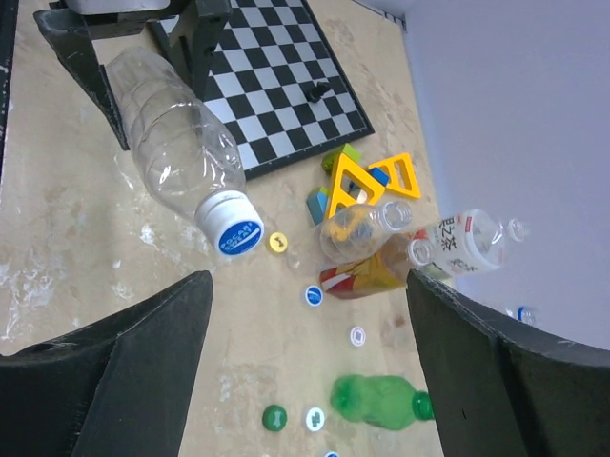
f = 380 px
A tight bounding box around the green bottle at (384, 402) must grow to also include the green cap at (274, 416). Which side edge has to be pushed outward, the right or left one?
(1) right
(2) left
2
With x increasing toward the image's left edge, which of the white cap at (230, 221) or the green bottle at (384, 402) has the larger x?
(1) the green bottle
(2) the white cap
2
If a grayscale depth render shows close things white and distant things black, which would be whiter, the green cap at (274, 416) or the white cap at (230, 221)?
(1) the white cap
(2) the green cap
1
